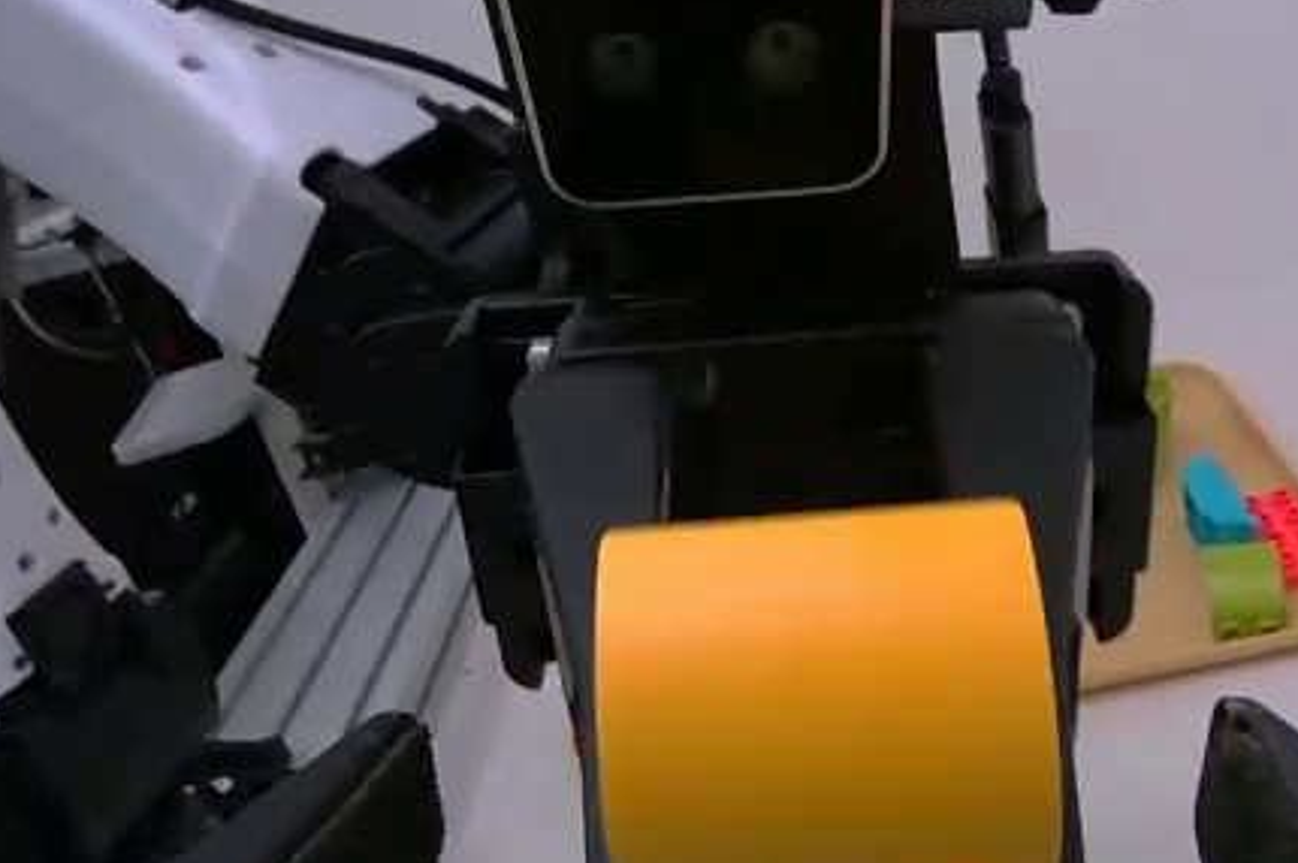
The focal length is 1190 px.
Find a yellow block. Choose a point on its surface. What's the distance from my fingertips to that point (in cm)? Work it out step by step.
Where the fingertips would meet: at (815, 770), depth ≈ 9.5 cm
Yellow block: at (825, 707), depth ≈ 8.0 cm
Ahead = object depth - fingertip depth = 8.0 - 9.5 = -1.5 cm
Right of the fingertips ≈ 0.1 cm
Down from the fingertips ≈ -1.0 cm
Straight-line distance = √(ahead² + right² + down²) = √((-1.5)² + 0.1² + (-1.0)²) = 1.8 cm
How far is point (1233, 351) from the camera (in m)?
0.769
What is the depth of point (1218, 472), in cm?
59.8
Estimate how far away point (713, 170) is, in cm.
14.3
